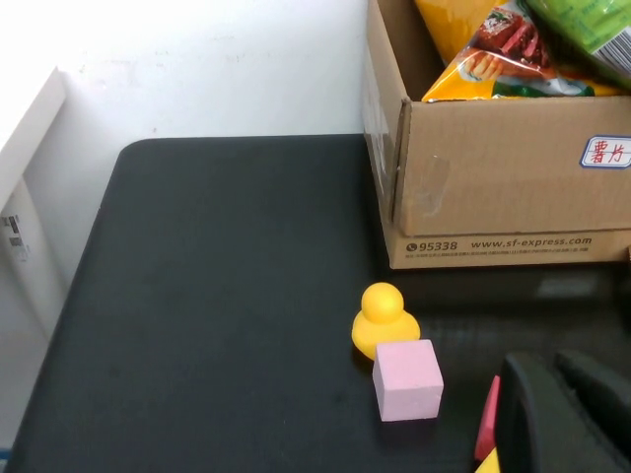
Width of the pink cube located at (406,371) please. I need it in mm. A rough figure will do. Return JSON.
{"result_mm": 42}
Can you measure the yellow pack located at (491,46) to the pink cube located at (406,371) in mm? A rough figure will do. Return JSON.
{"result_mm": 221}
